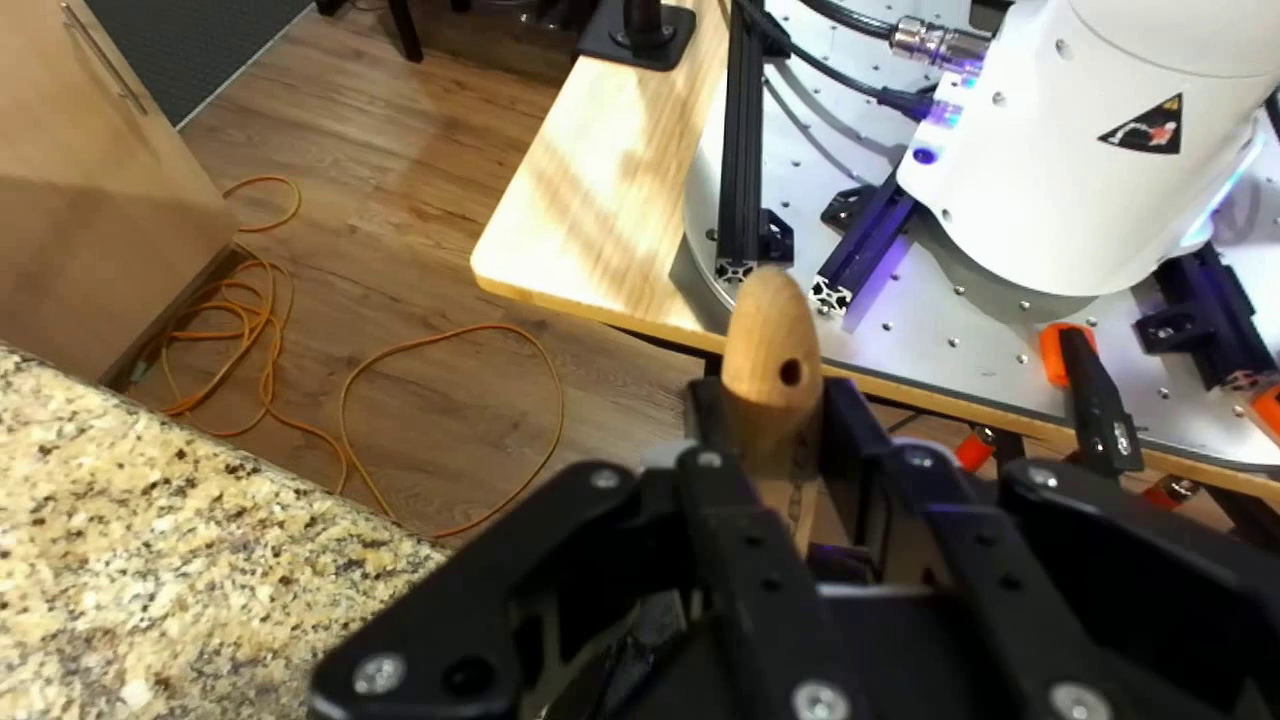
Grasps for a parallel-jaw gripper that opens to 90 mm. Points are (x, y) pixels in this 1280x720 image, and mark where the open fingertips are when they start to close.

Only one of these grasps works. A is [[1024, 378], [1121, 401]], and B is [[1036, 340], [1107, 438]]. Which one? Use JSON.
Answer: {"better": "A", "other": "finger_hits_object"}

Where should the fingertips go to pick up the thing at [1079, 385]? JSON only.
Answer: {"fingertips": [[1009, 375], [1134, 399]]}

